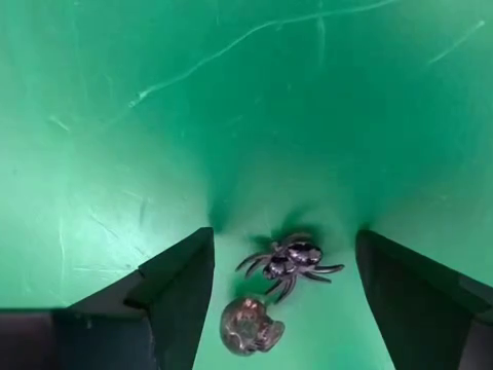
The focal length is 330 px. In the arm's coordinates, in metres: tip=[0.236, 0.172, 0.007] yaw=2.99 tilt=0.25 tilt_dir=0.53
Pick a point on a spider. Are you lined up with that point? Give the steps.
Spider: pixel (288, 261)
Where the gripper would land: (290, 242)
Error right in the image: about -0.001 m
Error up in the image: about -0.003 m
Image right, in the arm's axes = (cos(yaw), sin(yaw)) = (cos(2.99), sin(2.99)) = (-0.989, 0.151)
Image up, in the arm's axes = (-sin(yaw), cos(yaw)) = (-0.151, -0.989)
Move = error right * image right + error up * image up = -0.001 * (-0.989, 0.151) + (-0.003) * (-0.151, -0.989) = (0.001, 0.003) m
Target = tip + move = (0.236, 0.172) + (0.001, 0.003) = (0.237, 0.175) m
Length of the move = sqrt(0.001^2 + 0.003^2) = 0.003 m
Lined up (within 0.02 m)? 0.003 < 0.02, so yes
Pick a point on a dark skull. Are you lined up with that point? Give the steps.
Dark skull: pixel (252, 324)
Where the gripper would land: (290, 242)
Error right in the image: about -0.010 m
Error up in the image: about -0.024 m
Image right, in the arm's axes = (cos(yaw), sin(yaw)) = (cos(2.99), sin(2.99)) = (-0.989, 0.151)
Image up, in the arm's axes = (-sin(yaw), cos(yaw)) = (-0.151, -0.989)
Move = error right * image right + error up * image up = -0.010 * (-0.989, 0.151) + (-0.024) * (-0.151, -0.989) = (0.014, 0.022) m
Target = tip + move = (0.236, 0.172) + (0.014, 0.022) = (0.250, 0.194) m
Length of the move = sqrt(0.014^2 + 0.022^2) = 0.026 m
Lined up (within 0.02 m)? 0.026 >= 0.02, so no
